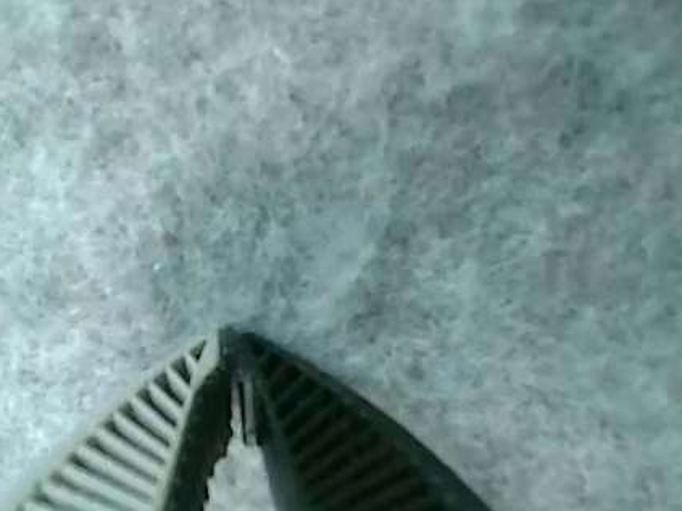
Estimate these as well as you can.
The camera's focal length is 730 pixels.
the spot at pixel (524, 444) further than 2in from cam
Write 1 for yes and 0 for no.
1

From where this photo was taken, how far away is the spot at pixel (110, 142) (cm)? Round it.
13cm

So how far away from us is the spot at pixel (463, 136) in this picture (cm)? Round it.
13cm

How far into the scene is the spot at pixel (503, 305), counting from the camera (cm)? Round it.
14cm

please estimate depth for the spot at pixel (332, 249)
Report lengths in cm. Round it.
13cm

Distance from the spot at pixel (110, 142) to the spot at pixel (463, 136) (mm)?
62mm

